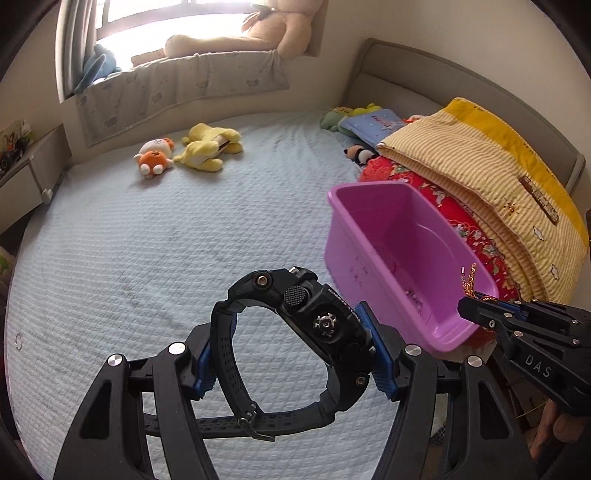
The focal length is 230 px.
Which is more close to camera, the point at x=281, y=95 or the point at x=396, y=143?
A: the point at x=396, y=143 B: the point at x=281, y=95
A
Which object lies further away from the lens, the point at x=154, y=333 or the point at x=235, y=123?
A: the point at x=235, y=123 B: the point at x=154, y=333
A
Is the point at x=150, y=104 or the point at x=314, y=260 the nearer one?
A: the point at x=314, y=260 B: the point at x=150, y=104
A
